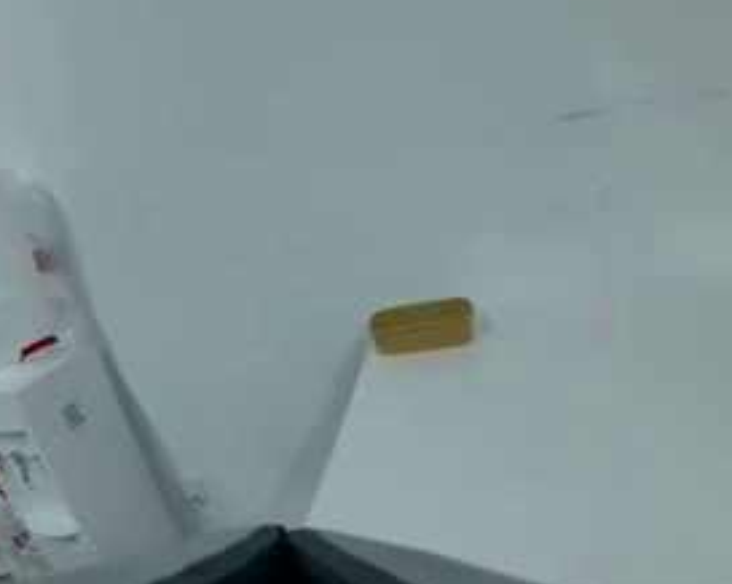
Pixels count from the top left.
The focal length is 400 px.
farthest of the container seen at (419, 328) and the surface at (374, 438): container seen at (419, 328)
sensor-to-surface at (349, 30) distance (millimetres): 710
